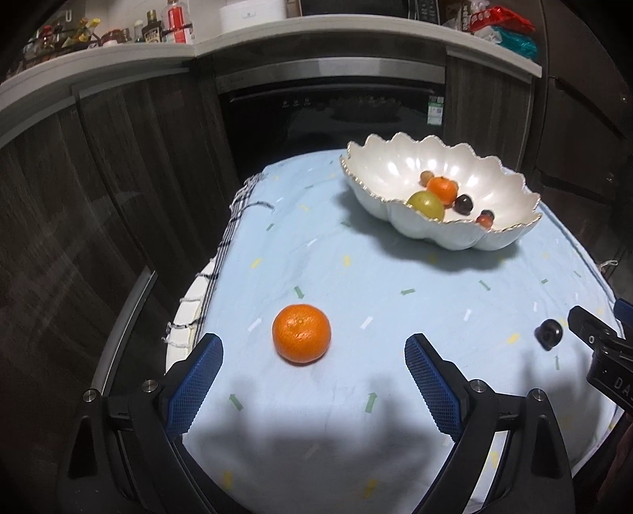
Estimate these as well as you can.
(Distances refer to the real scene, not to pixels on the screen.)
Straight-line distance, the point at column 251, row 103 to the point at column 370, row 292: 550 millimetres.
How much farther the point at column 285, row 241 is than the point at column 262, row 383 from the camera: 112 millimetres.
Checking the point at column 251, row 103 against the point at column 342, row 183, the one with less depth is the point at column 342, row 183.
The estimated depth of the point at column 446, row 271 from the camera is 227 millimetres.
The point at column 370, row 292 is at a depth of 218 millimetres.
Measured from the camera, the point at column 486, row 141 is 505 millimetres away.
Straight-line distance, the point at column 342, row 183 to the point at column 285, row 241: 158 millimetres.
